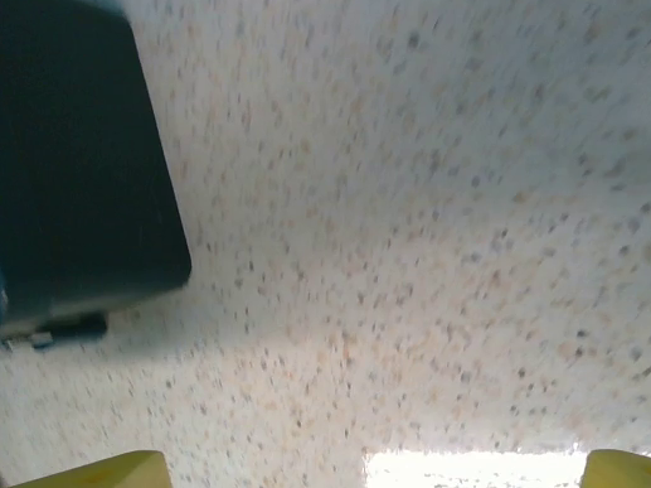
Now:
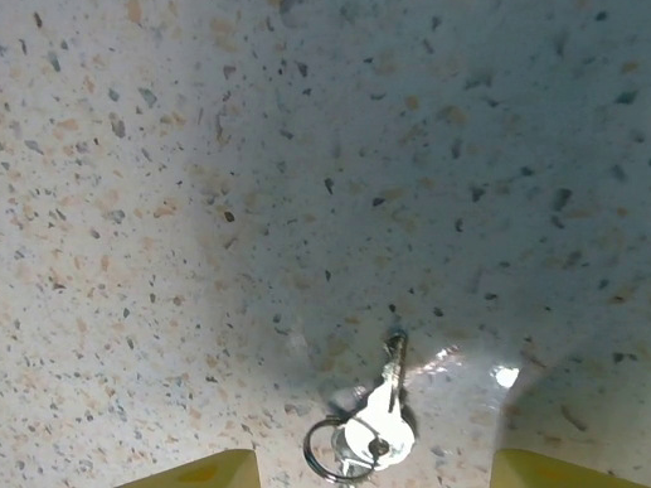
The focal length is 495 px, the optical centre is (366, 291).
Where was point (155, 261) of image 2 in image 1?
[257, 424]
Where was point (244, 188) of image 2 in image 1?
[310, 416]
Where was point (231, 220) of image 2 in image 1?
[299, 425]
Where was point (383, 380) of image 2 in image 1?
out of view
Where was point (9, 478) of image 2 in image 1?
out of view
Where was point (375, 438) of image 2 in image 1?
out of view
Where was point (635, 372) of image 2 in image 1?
out of view
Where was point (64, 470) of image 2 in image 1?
out of view
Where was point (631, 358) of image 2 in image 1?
out of view
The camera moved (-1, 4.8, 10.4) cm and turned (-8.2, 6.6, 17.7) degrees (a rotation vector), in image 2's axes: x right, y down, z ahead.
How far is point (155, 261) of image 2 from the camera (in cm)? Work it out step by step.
Match in image 1: (257, 424)
Lens distortion: small
Corrected for the turn = (257, 424) rotated by (8.2, -6.6, -17.7) degrees = (236, 389)
Shift in y = 389 - 261 = 128 px
Pixels from centre = 389 - 291 = 98 px
Depth = (focal length * move down - pixels from centre * move ahead) / shift = (495 * 4.8 - 98 * 10.4) / 128 = (2376 - 1019.2) / 128 = 1356.8 / 128 = 10.6 cm
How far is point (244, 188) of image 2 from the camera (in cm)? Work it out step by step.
Match in image 1: (310, 416)
Lens distortion: small
Corrected for the turn = (310, 416) rotated by (8.2, -6.6, -17.7) degrees = (284, 365)
Shift in y = 365 - 188 = 177 px
Pixels from centre = 365 - 291 = 74 px
Depth = (focal length * move down - pixels from centre * move ahead) / shift = (495 * 4.8 - 74 * 10.4) / 177 = (2376 - 769.6) / 177 = 1606.4 / 177 = 9.1 cm
